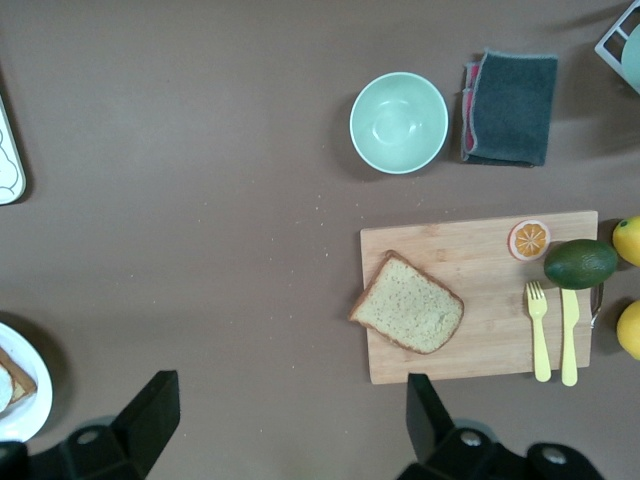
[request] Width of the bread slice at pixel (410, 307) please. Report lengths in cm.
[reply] 14.1 cm
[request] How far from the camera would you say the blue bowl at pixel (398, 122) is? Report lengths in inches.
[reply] 20.0 in
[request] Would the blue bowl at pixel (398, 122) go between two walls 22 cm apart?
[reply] yes
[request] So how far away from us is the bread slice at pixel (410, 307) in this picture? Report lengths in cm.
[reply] 54.1 cm
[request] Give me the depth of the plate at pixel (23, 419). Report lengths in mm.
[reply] 599 mm
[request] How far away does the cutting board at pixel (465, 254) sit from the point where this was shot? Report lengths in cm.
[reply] 54.4 cm
